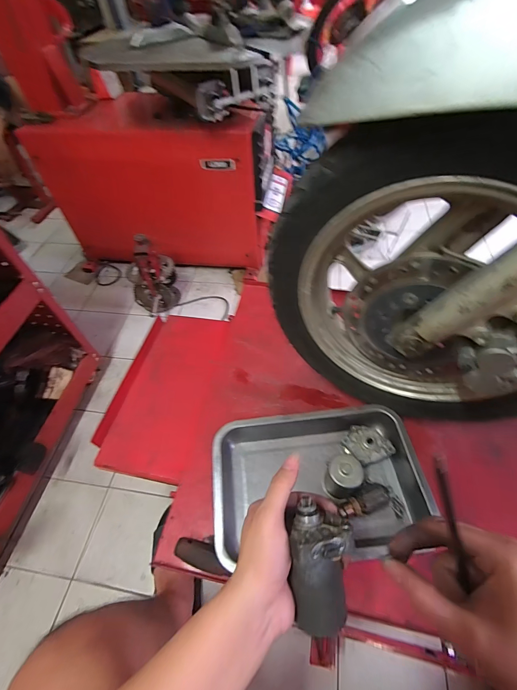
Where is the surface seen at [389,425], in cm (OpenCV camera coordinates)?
(21.7, 13.3, 52.5)

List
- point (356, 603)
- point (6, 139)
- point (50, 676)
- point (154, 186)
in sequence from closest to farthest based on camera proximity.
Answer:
1. point (50, 676)
2. point (356, 603)
3. point (154, 186)
4. point (6, 139)

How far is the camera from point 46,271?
1.408m

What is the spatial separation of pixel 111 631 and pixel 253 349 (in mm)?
485

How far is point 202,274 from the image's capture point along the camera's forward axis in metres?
1.317

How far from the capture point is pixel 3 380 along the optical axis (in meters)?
0.870

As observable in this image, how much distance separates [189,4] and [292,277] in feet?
3.165

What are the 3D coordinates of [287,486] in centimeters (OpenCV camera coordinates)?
(2.6, 13.0, 29.2)

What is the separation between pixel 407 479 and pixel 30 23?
4.724 ft

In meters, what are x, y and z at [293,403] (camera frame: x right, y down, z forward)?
(0.066, 0.110, 0.602)

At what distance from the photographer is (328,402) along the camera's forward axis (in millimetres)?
595

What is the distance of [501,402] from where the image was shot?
44.0 centimetres

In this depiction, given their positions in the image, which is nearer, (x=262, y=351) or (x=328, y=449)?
(x=328, y=449)

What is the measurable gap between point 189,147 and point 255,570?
126.3 centimetres

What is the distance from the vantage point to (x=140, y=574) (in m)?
0.719

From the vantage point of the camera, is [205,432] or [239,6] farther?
[239,6]

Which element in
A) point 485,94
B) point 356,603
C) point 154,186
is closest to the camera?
point 485,94

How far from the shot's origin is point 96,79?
105.9cm

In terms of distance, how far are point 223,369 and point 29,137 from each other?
1.081 m

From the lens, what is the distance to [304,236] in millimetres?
413

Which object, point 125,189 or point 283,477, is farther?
point 125,189

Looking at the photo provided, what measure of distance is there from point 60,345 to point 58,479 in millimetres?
379

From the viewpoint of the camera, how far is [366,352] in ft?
1.519
